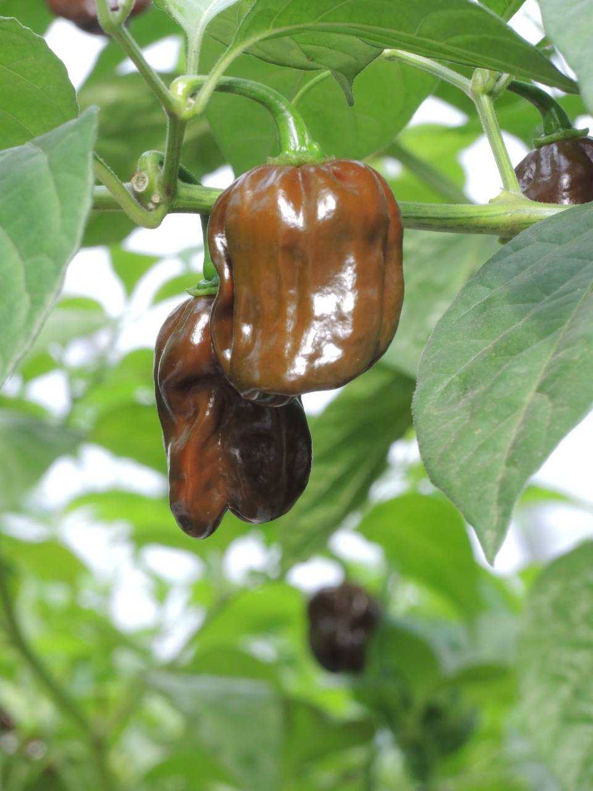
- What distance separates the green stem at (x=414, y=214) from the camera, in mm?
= 310
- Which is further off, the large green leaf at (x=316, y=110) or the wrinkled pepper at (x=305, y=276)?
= large green leaf
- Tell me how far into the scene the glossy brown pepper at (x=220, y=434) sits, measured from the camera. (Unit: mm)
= 344
